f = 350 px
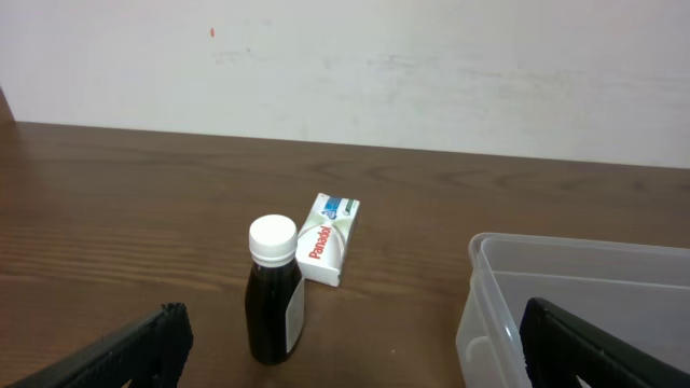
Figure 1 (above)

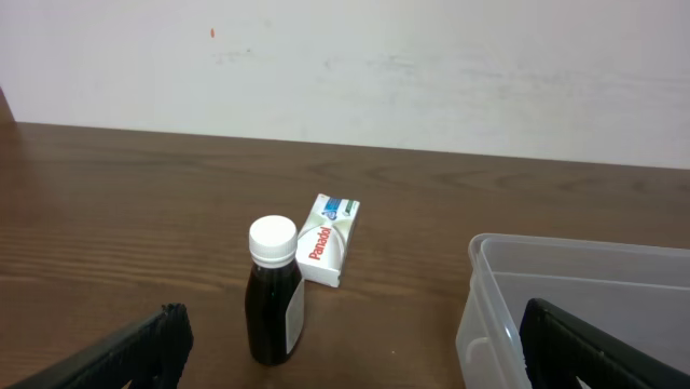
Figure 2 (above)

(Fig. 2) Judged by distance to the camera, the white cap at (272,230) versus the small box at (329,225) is closer.
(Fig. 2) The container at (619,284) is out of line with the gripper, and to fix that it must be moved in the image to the left.
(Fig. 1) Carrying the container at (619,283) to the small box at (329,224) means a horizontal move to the left in the frame.
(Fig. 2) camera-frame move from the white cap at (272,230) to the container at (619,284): 25.6 cm to the right, 4.7 cm down and 4.7 cm forward
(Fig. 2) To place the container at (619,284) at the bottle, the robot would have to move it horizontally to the left in the image.
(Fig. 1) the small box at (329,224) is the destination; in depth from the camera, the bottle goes farther
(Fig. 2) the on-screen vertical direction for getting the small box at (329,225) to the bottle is down
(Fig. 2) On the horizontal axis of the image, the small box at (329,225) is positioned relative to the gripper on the left.
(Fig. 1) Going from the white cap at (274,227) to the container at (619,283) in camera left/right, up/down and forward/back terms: 25.6 cm to the right, 4.8 cm down and 4.6 cm forward.
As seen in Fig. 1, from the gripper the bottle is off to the left.
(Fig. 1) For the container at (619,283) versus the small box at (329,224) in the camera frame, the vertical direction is down.
